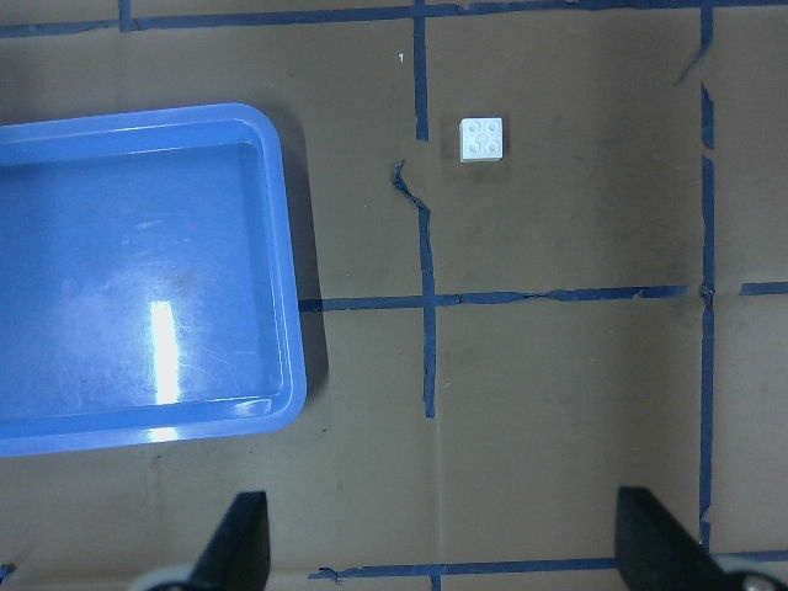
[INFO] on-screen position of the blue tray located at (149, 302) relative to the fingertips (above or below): above
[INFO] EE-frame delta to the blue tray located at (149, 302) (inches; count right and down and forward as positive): [-9, -1, +13]
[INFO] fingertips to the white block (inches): 14
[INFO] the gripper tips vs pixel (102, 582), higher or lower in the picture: higher
